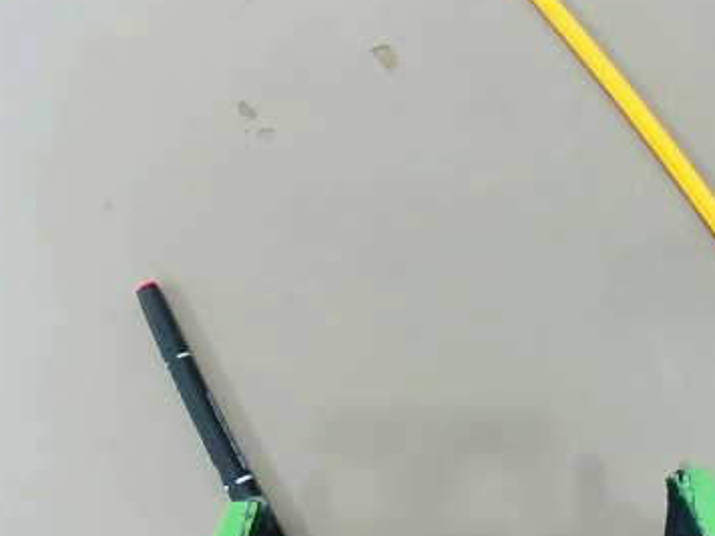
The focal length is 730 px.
(1) Is the camera more than 7 inches away from pixel (x=35, y=504)?
A: No
B: Yes
Solution: B: Yes
(2) What's the distance from my viewpoint to pixel (x=19, y=444)?
A: 11.6 inches
B: 6.7 inches
Solution: A: 11.6 inches
(3) Measured from the camera, is pixel (x=55, y=318) farther than pixel (x=372, y=326)?
A: No
B: Yes
Solution: B: Yes
(4) Report the depth value at pixel (x=689, y=478).
A: 0.7 inches
B: 1.4 inches
C: 4.9 inches
D: 2.6 inches
Solution: C: 4.9 inches
(5) From where this photo was taken, how far away is pixel (x=527, y=207)?
A: 3.2 inches
B: 1.8 inches
C: 5.6 inches
D: 9.8 inches
Solution: D: 9.8 inches
(6) What's the camera's distance to pixel (x=119, y=274)?
A: 11.4 inches
B: 6.9 inches
Solution: A: 11.4 inches
